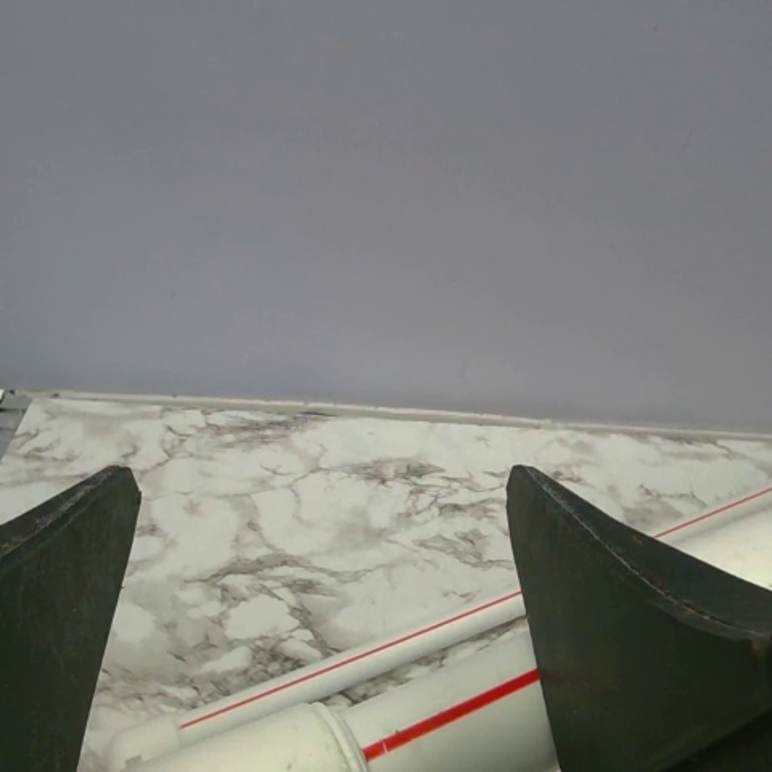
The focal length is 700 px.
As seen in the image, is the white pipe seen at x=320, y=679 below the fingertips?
yes
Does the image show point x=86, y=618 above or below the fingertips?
below
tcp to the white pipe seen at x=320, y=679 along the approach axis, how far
3.3 in
